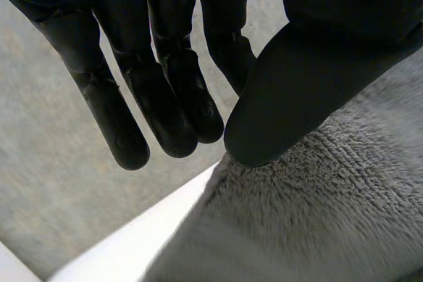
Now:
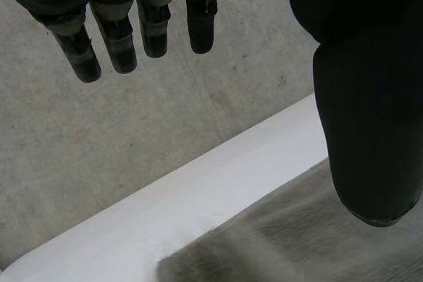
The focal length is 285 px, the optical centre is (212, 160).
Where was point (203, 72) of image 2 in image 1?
[215, 80]
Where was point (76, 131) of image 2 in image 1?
[97, 150]
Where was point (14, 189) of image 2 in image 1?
[47, 209]
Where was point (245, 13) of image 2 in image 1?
[253, 14]
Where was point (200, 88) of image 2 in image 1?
[213, 95]
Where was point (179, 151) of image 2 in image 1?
[196, 159]
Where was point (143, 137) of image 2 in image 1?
[161, 149]
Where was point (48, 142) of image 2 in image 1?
[73, 163]
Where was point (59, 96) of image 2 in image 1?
[78, 119]
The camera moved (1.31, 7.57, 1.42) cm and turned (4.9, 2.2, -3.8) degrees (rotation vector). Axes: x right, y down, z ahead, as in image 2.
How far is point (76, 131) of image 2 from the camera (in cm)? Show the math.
Same point in image 1: (97, 150)
Lens distortion: small
Without the rotation = (97, 150) rotated by (-4.9, -2.2, 3.8) degrees = (84, 166)
Parallax in y = 166 - 131 = 35 px
Pixels from centre = 166 - 160 = 6 px
Depth = (focal length * move down - pixels from centre * move ahead) / parallax = (285 * 7.57 - 6 * 1.42) / 35 = (2157.45 - 8.52) / 35 = 2148.93 / 35 = 61.4 cm
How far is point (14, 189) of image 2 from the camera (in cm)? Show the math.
Same point in image 1: (47, 209)
Lens distortion: small
Without the rotation = (47, 209) rotated by (-4.9, -2.2, 3.8) degrees = (25, 224)
Parallax in y = 224 - 189 = 35 px
Pixels from centre = 224 - 160 = 64 px
Depth = (focal length * move down - pixels from centre * move ahead) / parallax = (285 * 7.57 - 64 * 1.42) / 35 = (2157.45 - 90.88) / 35 = 2066.57 / 35 = 59.0 cm
